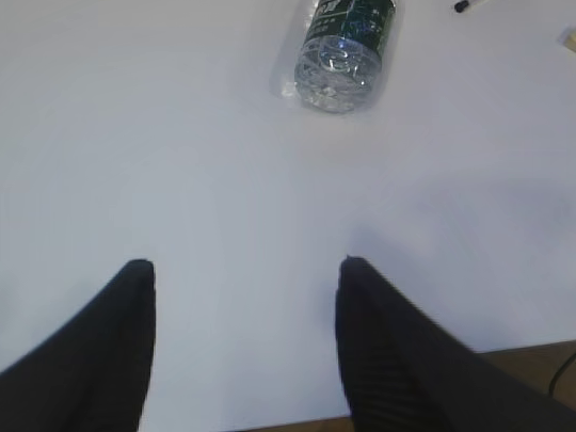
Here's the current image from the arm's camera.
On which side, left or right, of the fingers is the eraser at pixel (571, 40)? Right
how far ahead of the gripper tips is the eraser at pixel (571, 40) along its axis 33.3 centimeters
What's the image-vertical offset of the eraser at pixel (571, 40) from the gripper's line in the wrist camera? Up 0.9 centimeters
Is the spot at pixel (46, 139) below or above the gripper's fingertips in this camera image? Above
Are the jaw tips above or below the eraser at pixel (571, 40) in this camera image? Below
